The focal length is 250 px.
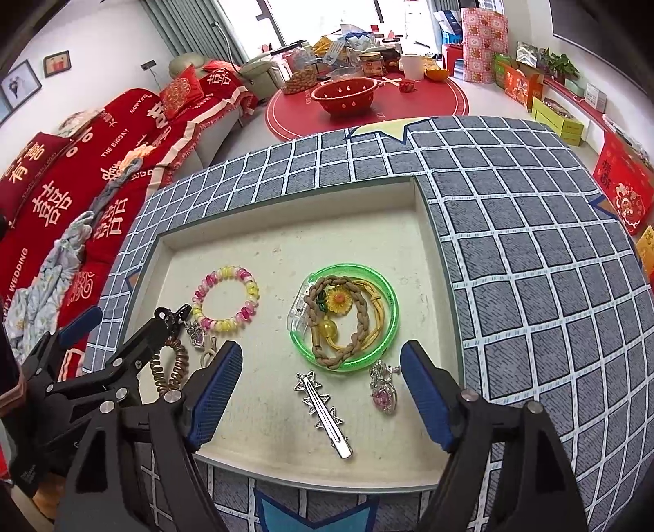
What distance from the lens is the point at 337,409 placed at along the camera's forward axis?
0.474 feet

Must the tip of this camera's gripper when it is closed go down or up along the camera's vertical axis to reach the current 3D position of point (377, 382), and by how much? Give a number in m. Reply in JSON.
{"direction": "down", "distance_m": 0.025}

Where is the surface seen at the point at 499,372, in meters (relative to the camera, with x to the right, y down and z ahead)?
(0.116, 0.060, 0.124)

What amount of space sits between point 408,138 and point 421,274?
19.3 cm

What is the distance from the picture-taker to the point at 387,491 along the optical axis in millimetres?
87

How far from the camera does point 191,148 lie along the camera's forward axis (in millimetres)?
1092

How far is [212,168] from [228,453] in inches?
15.81

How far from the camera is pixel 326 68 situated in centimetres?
80.6

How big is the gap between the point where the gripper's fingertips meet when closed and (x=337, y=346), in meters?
0.029

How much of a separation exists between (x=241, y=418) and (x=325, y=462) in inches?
2.69

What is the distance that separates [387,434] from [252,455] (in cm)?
9.4

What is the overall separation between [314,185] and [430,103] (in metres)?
0.542

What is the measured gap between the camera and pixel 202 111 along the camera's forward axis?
1.214 m

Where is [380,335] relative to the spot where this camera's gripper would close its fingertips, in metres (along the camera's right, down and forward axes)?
(0.037, -0.001, 0.025)

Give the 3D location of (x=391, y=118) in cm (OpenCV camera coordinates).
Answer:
(17.4, -39.1, 50.4)

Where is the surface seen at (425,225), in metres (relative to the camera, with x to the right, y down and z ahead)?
(0.078, -0.040, 0.173)

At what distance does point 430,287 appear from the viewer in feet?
0.544

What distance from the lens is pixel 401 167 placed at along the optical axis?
0.236 metres

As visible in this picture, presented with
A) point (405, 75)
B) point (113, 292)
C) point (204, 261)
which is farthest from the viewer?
point (405, 75)

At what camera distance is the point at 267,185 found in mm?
287

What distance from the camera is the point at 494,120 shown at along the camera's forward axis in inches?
9.39

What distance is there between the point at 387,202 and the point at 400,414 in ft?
0.531

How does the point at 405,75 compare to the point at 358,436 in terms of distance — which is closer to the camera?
the point at 358,436

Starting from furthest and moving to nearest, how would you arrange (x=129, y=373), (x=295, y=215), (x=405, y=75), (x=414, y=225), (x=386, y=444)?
(x=405, y=75) > (x=295, y=215) > (x=414, y=225) > (x=386, y=444) > (x=129, y=373)

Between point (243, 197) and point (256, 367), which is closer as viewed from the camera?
point (256, 367)

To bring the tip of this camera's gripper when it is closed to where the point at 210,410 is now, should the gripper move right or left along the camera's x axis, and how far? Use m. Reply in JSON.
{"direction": "left", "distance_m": 0.039}
